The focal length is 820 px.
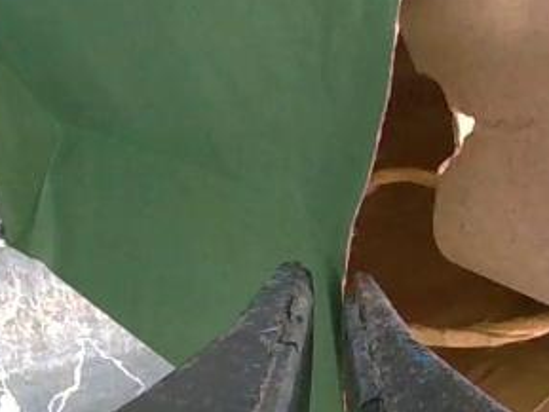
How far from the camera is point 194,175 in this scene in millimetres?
181

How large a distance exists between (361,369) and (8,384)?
0.307 metres

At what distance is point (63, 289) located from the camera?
0.378 meters

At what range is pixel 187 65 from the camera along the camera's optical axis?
0.166 m

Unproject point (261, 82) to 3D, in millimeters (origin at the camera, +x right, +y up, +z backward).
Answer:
(-2, 21, -142)

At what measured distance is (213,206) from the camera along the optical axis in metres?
0.175

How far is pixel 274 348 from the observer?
10.1 centimetres

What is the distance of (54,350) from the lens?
37.9cm

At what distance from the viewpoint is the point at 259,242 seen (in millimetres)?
159

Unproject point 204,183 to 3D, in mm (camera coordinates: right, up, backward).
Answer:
(-15, 5, -177)

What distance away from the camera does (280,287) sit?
0.418 feet

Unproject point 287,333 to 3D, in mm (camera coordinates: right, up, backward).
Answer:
(2, -17, -108)

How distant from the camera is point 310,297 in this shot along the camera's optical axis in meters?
0.130

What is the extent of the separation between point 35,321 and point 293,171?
263 millimetres
